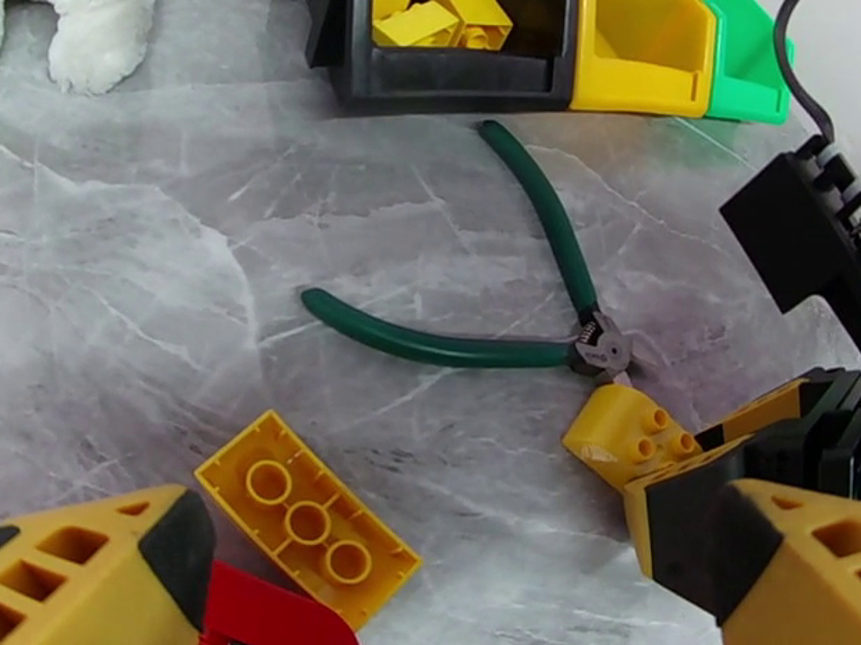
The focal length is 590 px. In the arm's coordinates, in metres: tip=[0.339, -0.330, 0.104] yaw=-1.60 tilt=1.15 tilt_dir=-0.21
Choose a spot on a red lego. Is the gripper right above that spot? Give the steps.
Red lego: at (252, 612)
Spot straight below the gripper: (367, 555)
Offset right in the image ≈ -0.032 m
Offset up in the image ≈ -0.021 m
Image right, in the arm's axes = (cos(yaw), sin(yaw)) = (cos(-1.60), sin(-1.60)) = (-0.029, -1.000)
Image up, in the arm's axes = (-sin(yaw), cos(yaw)) = (1.000, -0.029)
Move = offset right × image right + offset up × image up = -0.032 × (-0.029, -1.000) + (-0.021) × (1.000, -0.029) = (-0.020, 0.033) m
Target = tip + move = (0.339, -0.330) + (-0.020, 0.033) = (0.319, -0.297) m
Length of the move = √((-0.020)² + 0.033²) = 0.039 m
Lined up (within 0.02 m)? 0.039 ≥ 0.02, so no
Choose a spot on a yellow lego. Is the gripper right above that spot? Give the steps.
Yellow lego: at (268, 479)
Spot straight below the gripper: (367, 555)
Offset right in the image ≈ -0.031 m
Offset up in the image ≈ 0.019 m
Image right, in the arm's axes = (cos(yaw), sin(yaw)) = (cos(-1.60), sin(-1.60)) = (-0.029, -1.000)
Image up, in the arm's axes = (-sin(yaw), cos(yaw)) = (1.000, -0.029)
Move = offset right × image right + offset up × image up = -0.031 × (-0.029, -1.000) + 0.019 × (1.000, -0.029) = (0.020, 0.030) m
Target = tip + move = (0.339, -0.330) + (0.020, 0.030) = (0.359, -0.300) m
Length of the move = √(0.020² + 0.030²) = 0.036 m
Lined up (within 0.02 m)? 0.036 ≥ 0.02, so no
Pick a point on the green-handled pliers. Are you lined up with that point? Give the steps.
Green-handled pliers: at (601, 353)
Spot straight below the gripper: (367, 555)
Offset right in the image ≈ 0.096 m
Offset up in the image ≈ 0.086 m
Image right, in the arm's axes = (cos(yaw), sin(yaw)) = (cos(-1.60), sin(-1.60)) = (-0.029, -1.000)
Image up, in the arm's axes = (-sin(yaw), cos(yaw)) = (1.000, -0.029)
Move = offset right × image right + offset up × image up = 0.096 × (-0.029, -1.000) + 0.086 × (1.000, -0.029) = (0.083, -0.098) m
Target = tip + move = (0.339, -0.330) + (0.083, -0.098) = (0.422, -0.428) m
Length of the move = √(0.083² + (-0.098)²) = 0.128 m
Lined up (within 0.02 m)? 0.128 ≥ 0.02, so no
